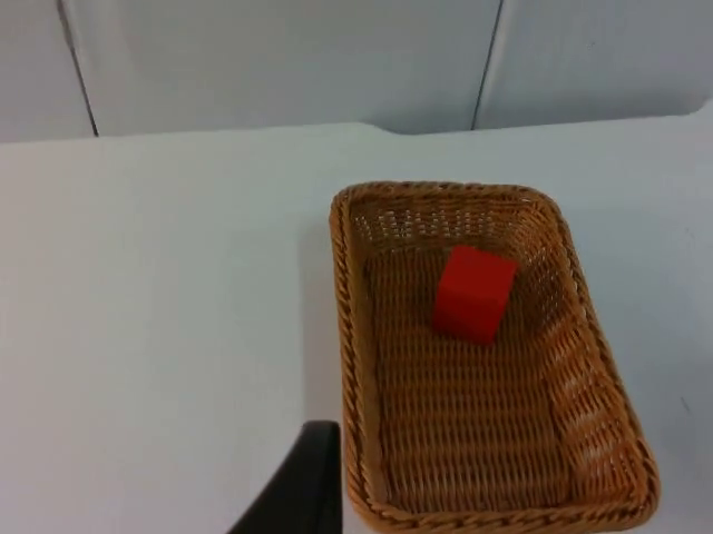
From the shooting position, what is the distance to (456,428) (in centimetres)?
47.3

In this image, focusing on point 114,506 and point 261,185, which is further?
point 261,185

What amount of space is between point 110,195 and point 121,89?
0.344 ft

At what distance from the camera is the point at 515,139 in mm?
708

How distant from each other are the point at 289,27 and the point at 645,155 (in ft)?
1.245

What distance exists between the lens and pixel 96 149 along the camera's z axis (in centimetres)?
65.6

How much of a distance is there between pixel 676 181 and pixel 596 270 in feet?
0.541

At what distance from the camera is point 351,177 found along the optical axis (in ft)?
2.145

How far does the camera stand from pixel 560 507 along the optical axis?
402 mm

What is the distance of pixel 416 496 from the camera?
1.453 feet

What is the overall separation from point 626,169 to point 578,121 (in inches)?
4.54

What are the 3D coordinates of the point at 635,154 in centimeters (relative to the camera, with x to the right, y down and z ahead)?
(28.1, -12.9, 70.5)

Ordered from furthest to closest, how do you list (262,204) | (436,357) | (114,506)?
(262,204), (436,357), (114,506)

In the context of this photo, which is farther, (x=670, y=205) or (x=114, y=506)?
(x=670, y=205)

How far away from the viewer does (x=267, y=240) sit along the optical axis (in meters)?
0.593

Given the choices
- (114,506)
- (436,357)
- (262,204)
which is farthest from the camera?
(262,204)

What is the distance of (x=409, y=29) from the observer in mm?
648

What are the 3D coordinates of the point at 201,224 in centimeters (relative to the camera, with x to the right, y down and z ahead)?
(-14.0, -4.9, 60.1)

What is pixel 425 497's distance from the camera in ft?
1.453

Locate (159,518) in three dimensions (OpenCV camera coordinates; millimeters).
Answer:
(-126, 151, 434)

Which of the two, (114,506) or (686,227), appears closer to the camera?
(114,506)

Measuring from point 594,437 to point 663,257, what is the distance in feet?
0.758

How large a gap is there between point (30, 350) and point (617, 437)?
41.4 centimetres
